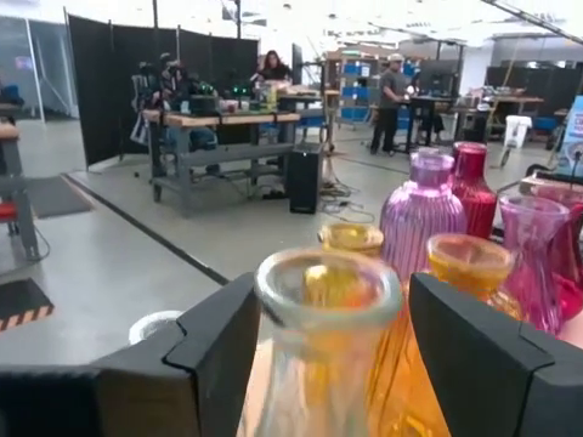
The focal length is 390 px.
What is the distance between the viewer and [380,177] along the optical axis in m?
4.74

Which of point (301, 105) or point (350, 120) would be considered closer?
point (301, 105)

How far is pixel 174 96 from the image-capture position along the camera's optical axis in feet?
10.92

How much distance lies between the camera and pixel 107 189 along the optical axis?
393.0 centimetres

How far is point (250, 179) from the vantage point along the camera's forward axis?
13.421ft

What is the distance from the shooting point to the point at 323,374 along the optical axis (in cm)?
9.1

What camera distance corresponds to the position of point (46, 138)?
5.36m

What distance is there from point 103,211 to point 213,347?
12.079 feet

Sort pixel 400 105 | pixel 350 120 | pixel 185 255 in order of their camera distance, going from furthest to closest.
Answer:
pixel 350 120 → pixel 400 105 → pixel 185 255

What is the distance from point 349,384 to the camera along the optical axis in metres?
0.09

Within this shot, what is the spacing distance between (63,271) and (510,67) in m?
5.62

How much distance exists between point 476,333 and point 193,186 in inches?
160.63

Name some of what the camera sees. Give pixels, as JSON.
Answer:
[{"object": "clear vase", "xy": [321, 334]}]

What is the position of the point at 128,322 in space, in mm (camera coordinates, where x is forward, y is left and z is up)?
(1961, 806, -514)

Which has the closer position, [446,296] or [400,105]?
[446,296]

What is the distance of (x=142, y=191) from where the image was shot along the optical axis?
3947mm

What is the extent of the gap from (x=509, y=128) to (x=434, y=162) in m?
6.02

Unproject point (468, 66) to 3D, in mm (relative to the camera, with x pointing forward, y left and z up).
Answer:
(5394, -2466, 2126)
